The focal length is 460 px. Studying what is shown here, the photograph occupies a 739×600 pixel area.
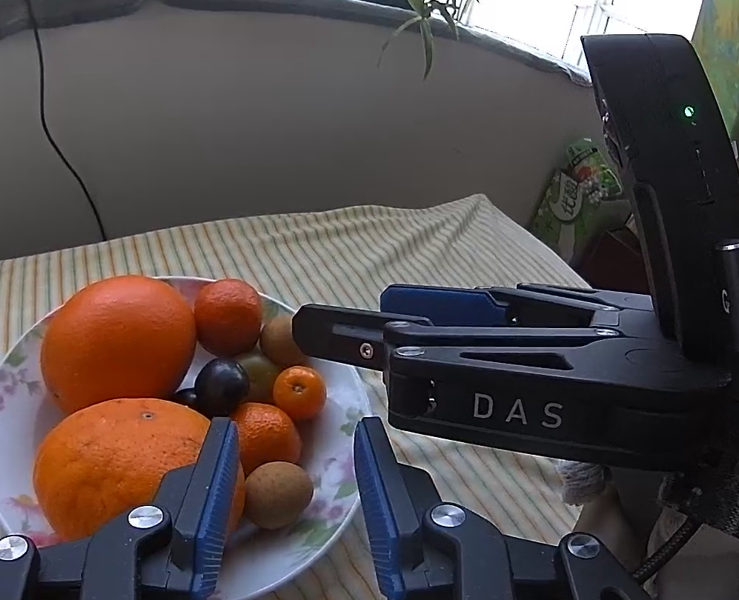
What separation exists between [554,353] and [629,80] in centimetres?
6.9

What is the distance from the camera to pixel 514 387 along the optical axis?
3.77 inches

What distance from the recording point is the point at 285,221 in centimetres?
37.5

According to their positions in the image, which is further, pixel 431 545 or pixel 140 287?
pixel 140 287

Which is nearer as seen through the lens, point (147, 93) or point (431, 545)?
point (431, 545)

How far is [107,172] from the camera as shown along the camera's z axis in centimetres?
39.4

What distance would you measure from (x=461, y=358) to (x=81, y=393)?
14.4 centimetres

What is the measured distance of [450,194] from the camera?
69.2 centimetres

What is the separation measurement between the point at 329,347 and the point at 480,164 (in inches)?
23.88

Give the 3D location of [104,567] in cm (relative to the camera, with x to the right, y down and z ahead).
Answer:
(-4.0, 4.3, 5.4)

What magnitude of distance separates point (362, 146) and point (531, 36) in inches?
57.55

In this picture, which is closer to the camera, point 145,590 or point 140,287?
point 145,590

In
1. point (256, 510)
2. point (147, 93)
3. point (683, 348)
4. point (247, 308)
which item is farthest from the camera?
point (147, 93)

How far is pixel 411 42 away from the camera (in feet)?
1.609

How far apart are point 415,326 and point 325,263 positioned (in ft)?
0.721

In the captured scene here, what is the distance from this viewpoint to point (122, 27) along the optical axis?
314 millimetres

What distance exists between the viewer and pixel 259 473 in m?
0.158

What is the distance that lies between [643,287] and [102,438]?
84.9cm

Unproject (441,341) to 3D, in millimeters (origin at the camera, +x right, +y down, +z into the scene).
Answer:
(19, 11, 117)

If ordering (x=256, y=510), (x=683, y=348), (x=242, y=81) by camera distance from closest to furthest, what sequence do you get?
(x=683, y=348)
(x=256, y=510)
(x=242, y=81)

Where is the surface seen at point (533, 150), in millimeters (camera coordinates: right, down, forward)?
(293, -259, 728)

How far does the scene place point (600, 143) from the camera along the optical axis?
0.821m

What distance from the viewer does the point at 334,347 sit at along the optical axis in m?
0.157
